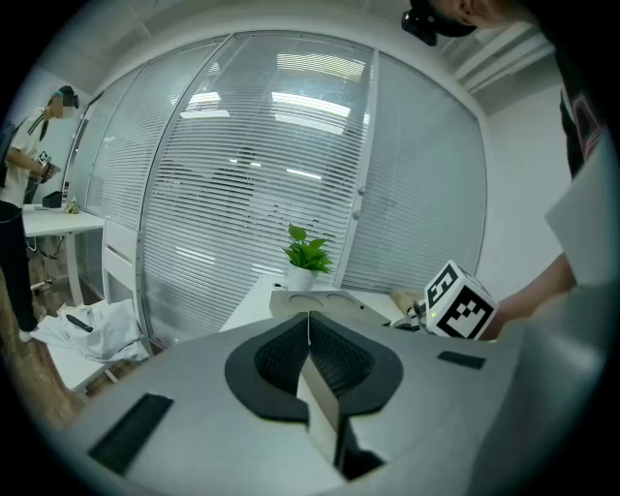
Q1. Find out if pixel (243, 317) is farther than 20 inches from the camera
[A] Yes [B] No
A1. [B] No

Q2. Find out if pixel (387, 210) is farther than 12 inches from the camera
[A] Yes [B] No
A2. [A] Yes

Q3. Find out if pixel (177, 259) is farther than 11 inches from the camera
[A] No [B] Yes
A3. [B] Yes

Q4. Find out if pixel (277, 232) is farther than 30 inches from the camera
[A] No [B] Yes
A4. [A] No

Q5. Find out if pixel (374, 128) is farther than 45 inches from the camera
[A] No [B] Yes
A5. [A] No

Q6. Find out if pixel (297, 277) is farther than 7 inches from the camera
[A] Yes [B] No
A6. [A] Yes

Q7. How far back from the lens is pixel (207, 271)?
[A] 10.3 inches [B] 22.6 inches
A7. [B] 22.6 inches

